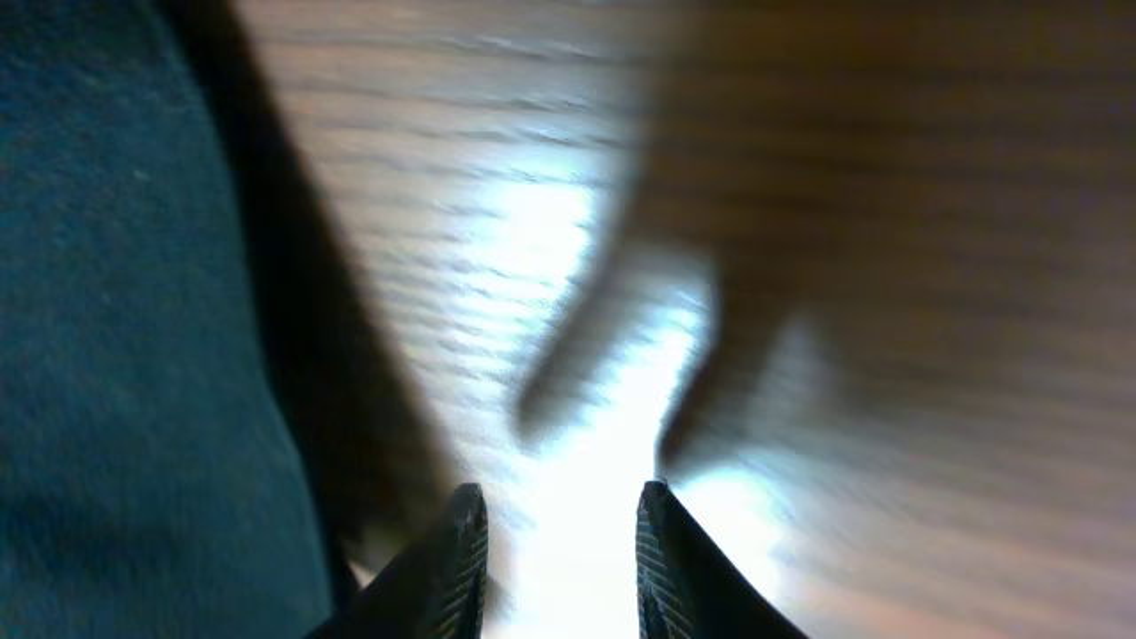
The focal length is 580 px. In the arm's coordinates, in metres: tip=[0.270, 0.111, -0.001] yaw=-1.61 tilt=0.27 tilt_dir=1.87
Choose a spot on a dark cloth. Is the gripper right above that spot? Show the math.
Dark cloth: at (160, 526)
Spot straight below the gripper: (581, 469)
Error right in the picture ≈ -0.103 m
Error up in the picture ≈ -0.036 m
Picture right, in the arm's axes = (cos(yaw), sin(yaw)) = (cos(-1.61), sin(-1.61)) = (-0.039, -0.999)
Picture up, in the arm's axes = (-sin(yaw), cos(yaw)) = (0.999, -0.039)
Move = error right × picture right + error up × picture up = -0.103 × (-0.039, -0.999) + (-0.036) × (0.999, -0.039) = (-0.032, 0.104) m
Goal = tip + move = (0.270, 0.111) + (-0.032, 0.104) = (0.238, 0.215) m
Distance to move = √((-0.032)² + 0.104²) = 0.109 m
Lined up (within 0.02 m)? 0.109 ≥ 0.02, so no
